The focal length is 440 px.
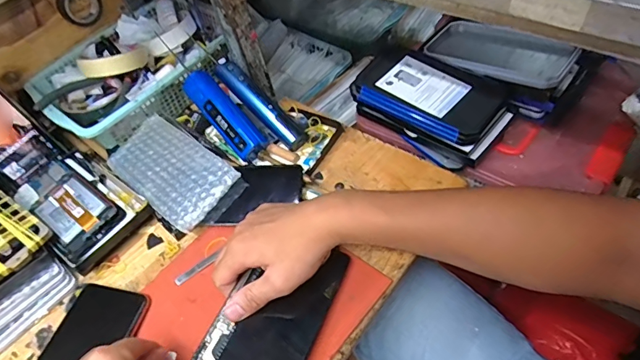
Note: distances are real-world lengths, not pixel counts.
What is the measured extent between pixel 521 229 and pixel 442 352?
0.662 ft

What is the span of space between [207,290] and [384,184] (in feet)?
0.727

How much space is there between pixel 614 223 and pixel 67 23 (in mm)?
679

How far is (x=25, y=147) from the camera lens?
54.4 centimetres

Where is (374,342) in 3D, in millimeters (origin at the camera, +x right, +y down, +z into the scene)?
(67, 197, 534)

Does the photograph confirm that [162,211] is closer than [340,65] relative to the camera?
Yes

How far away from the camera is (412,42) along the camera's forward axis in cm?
75.2

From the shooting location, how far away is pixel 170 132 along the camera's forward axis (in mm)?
548

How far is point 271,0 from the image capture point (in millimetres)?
892

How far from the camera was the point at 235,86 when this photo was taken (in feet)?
1.818

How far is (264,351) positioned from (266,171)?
20.4cm

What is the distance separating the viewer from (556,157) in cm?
51.2

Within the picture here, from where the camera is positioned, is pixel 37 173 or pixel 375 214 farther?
pixel 37 173

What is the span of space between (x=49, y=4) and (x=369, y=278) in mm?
544

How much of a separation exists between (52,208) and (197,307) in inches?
8.57

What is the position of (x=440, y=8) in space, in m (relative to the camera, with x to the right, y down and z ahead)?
(0.098, -0.139, 0.357)

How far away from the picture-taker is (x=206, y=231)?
0.491 m

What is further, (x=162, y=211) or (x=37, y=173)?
(x=37, y=173)

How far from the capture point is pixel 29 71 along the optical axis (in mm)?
602

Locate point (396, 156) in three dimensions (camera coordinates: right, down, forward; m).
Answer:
(0.089, -0.028, 0.509)

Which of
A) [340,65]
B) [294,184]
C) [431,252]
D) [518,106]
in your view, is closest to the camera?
[431,252]

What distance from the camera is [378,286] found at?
0.424 m

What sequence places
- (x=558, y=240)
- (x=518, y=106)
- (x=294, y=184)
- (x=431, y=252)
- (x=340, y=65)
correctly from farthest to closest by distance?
(x=340, y=65), (x=518, y=106), (x=294, y=184), (x=431, y=252), (x=558, y=240)
